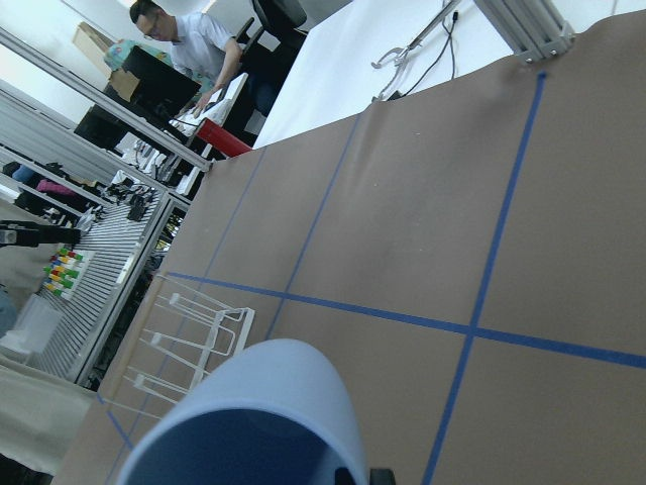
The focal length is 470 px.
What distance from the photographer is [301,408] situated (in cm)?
14.1

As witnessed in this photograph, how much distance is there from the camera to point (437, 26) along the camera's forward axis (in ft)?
3.423

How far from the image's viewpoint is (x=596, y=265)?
1.419 feet

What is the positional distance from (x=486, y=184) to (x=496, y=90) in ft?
0.530

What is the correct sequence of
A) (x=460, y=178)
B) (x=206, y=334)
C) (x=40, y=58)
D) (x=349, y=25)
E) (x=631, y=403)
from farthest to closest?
(x=349, y=25)
(x=40, y=58)
(x=206, y=334)
(x=460, y=178)
(x=631, y=403)

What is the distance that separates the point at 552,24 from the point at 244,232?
0.753m

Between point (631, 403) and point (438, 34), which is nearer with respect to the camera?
point (631, 403)

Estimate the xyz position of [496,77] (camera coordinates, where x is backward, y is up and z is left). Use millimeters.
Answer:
(-669, 235, -249)

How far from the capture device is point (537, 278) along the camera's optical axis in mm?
472

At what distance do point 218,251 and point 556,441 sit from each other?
92.8cm

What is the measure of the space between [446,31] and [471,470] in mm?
885

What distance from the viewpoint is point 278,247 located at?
94.3 centimetres

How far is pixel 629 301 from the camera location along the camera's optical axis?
0.396 metres

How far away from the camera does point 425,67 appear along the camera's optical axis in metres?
1.008

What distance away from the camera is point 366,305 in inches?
25.67

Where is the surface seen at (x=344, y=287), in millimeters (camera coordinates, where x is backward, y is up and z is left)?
(-711, -71, -33)

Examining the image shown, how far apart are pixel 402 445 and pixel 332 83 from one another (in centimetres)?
108.3

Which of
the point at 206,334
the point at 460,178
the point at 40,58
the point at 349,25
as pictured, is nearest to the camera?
the point at 460,178

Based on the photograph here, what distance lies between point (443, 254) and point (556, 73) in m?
0.267

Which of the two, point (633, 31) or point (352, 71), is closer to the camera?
point (633, 31)

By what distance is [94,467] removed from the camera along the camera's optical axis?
3.603ft

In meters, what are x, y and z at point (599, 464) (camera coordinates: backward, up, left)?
(-0.359, -0.173, -0.214)

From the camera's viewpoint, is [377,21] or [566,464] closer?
[566,464]
